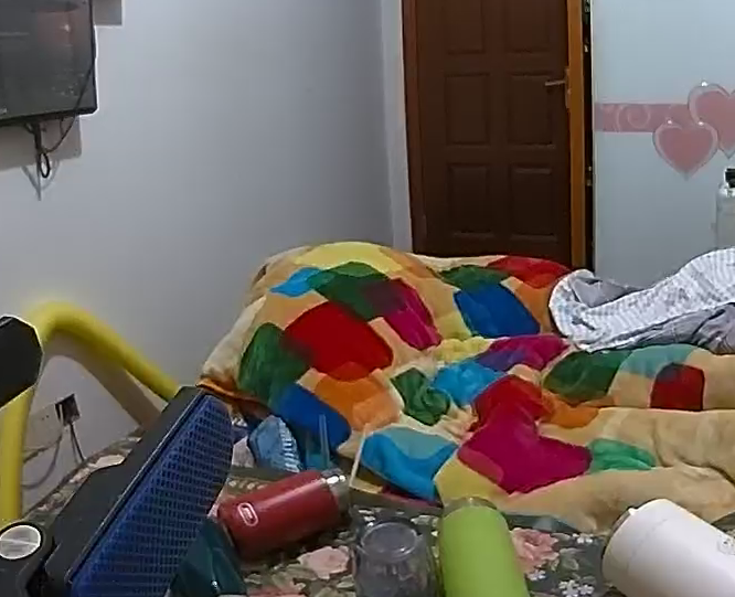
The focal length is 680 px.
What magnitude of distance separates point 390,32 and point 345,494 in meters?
2.826

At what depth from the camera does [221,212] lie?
7.122ft

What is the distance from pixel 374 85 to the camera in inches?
121.17

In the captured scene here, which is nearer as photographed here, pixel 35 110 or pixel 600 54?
pixel 35 110

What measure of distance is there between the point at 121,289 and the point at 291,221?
2.974ft

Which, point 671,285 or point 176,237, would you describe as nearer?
point 671,285

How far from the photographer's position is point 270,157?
7.875 ft

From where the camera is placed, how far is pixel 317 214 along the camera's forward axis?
273.3 cm

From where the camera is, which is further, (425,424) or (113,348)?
(113,348)

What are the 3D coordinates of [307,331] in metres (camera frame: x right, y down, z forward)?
(-0.098, 0.054, 1.110)

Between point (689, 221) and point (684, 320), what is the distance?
1335 millimetres

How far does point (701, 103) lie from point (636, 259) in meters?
0.606

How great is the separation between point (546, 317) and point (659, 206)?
1.172 m

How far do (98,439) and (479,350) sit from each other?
43.71 inches

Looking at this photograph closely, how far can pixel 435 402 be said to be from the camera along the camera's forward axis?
1.072 m

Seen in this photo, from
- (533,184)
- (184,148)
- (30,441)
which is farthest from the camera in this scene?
(533,184)

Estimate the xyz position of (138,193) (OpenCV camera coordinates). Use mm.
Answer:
(-645, -270, 1817)

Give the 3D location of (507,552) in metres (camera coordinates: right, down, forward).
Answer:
(0.102, 0.203, 0.508)

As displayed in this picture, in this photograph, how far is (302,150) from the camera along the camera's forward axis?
2.584 m

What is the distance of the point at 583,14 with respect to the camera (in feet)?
6.864

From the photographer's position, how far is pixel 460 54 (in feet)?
9.707

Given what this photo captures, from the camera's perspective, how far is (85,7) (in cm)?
144.3

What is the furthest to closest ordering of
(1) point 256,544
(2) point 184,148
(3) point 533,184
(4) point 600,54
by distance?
1. (3) point 533,184
2. (4) point 600,54
3. (2) point 184,148
4. (1) point 256,544
